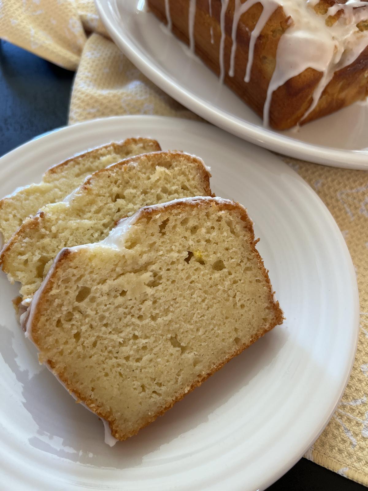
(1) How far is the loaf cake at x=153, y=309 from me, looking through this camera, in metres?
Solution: Roughly 0.252 m.
